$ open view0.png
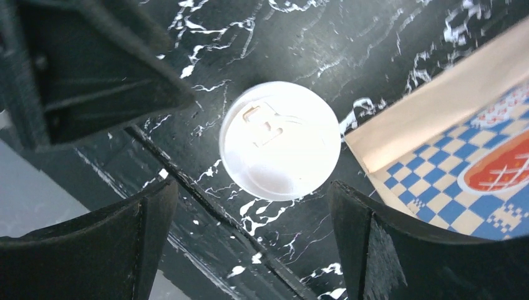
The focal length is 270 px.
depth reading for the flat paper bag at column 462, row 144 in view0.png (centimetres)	17.3
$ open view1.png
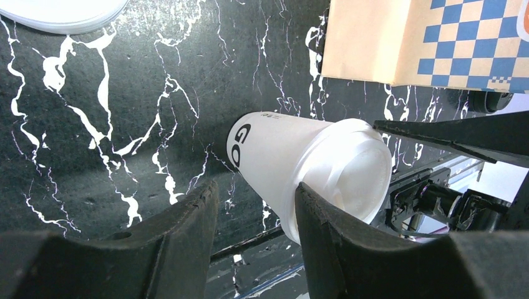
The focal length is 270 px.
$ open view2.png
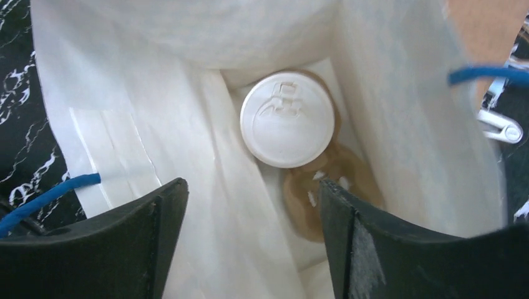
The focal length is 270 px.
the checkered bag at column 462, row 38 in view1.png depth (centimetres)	18.4
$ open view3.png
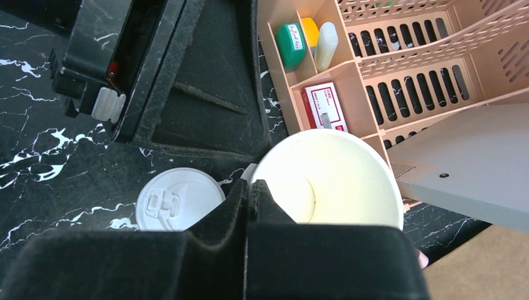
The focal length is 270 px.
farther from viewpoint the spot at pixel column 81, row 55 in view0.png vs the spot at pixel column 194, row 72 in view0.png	spot at pixel column 194, row 72 in view0.png
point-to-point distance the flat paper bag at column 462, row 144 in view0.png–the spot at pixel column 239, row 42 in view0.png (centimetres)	21.8
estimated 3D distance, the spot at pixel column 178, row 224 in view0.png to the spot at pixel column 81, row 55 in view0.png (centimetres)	28.0
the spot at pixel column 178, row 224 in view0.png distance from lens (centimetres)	35.4
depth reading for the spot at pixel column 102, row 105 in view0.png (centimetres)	13.3
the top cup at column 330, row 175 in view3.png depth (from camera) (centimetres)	19.2
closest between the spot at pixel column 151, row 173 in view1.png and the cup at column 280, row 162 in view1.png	cup at column 280, row 162 in view1.png
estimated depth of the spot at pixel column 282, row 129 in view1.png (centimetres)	18.4
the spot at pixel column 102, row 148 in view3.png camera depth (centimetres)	29.7
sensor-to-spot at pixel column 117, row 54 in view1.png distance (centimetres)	18.1
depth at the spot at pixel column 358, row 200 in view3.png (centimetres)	18.1
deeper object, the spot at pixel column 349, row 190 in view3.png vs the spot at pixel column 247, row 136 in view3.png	spot at pixel column 349, row 190 in view3.png
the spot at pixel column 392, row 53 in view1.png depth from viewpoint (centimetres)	23.0
